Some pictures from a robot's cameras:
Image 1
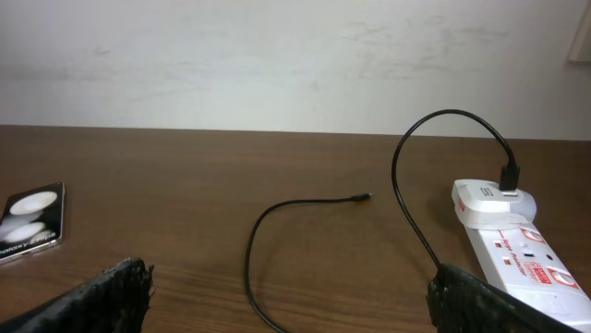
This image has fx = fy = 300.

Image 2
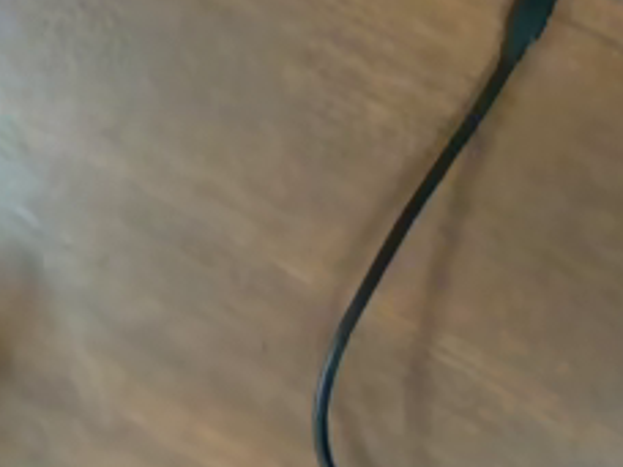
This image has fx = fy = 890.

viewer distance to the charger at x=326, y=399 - 28.8 centimetres
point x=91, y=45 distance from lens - 30.0 centimetres
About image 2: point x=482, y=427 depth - 27.4 centimetres
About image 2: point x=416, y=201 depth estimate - 27.1 centimetres
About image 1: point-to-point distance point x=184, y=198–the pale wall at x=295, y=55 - 32.4 centimetres
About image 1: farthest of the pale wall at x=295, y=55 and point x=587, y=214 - The pale wall at x=295, y=55
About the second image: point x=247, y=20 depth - 28.3 centimetres
